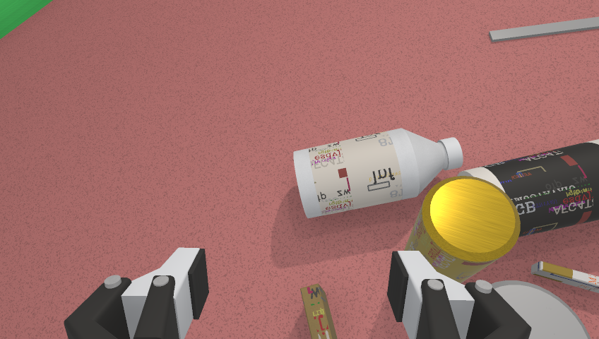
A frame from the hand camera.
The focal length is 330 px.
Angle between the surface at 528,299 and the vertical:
90 degrees
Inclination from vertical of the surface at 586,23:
89 degrees
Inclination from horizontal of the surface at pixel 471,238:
0 degrees
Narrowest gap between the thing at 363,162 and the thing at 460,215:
3.0 centimetres
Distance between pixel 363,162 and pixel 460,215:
11.3 centimetres
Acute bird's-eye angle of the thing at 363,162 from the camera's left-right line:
8 degrees
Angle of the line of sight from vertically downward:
30 degrees
